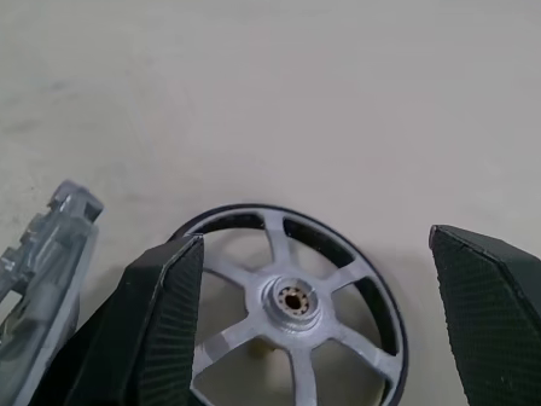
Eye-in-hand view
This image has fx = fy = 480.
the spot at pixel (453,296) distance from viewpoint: 9.1 cm.
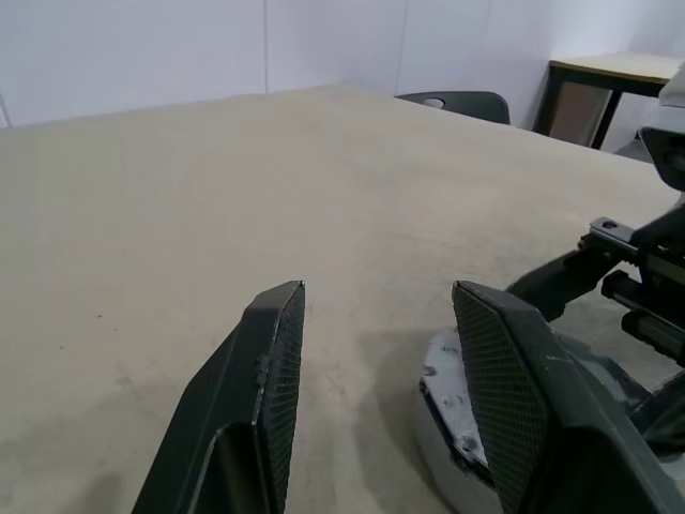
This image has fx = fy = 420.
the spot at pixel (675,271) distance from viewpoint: 16.6 cm.
